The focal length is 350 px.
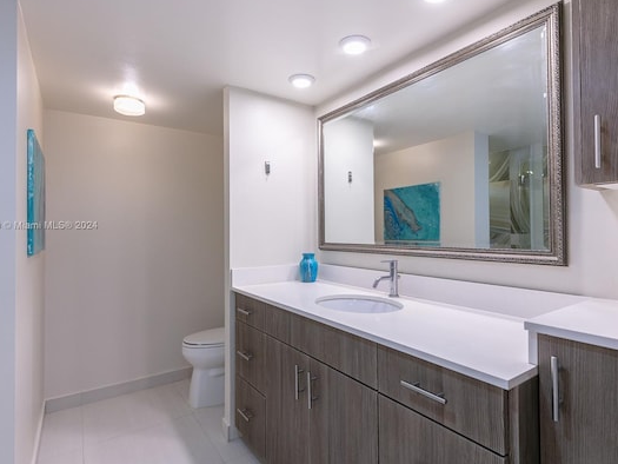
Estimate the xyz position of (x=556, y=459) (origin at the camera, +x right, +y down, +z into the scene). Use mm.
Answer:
(604, 555, 837)

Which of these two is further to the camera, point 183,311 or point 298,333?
point 183,311

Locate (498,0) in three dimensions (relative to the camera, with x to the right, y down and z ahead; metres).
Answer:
(0.76, -0.93, 1.36)

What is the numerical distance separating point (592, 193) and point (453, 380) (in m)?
0.82

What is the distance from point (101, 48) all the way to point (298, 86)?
106cm

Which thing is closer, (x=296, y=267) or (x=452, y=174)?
(x=452, y=174)

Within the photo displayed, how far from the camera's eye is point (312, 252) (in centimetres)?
253

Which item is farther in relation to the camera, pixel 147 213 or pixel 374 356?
pixel 147 213

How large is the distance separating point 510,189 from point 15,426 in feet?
7.16

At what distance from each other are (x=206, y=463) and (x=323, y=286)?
45.4 inches

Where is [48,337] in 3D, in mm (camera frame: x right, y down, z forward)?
(-1890, 766, 2647)

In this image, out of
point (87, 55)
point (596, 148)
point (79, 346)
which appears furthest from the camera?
point (79, 346)

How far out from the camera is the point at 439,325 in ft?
4.14

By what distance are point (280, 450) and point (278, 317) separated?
622 millimetres

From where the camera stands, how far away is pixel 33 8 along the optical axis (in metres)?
1.47

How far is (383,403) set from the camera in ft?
3.72

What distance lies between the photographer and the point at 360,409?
1.22 meters

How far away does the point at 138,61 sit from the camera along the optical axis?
191 cm

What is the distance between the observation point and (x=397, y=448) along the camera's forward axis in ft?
3.55

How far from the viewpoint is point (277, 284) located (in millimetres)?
2273

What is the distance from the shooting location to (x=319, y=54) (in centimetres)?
181

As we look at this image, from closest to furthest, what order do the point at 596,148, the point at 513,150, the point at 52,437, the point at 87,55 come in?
the point at 596,148 < the point at 513,150 < the point at 87,55 < the point at 52,437

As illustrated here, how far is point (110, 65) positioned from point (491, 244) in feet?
7.11
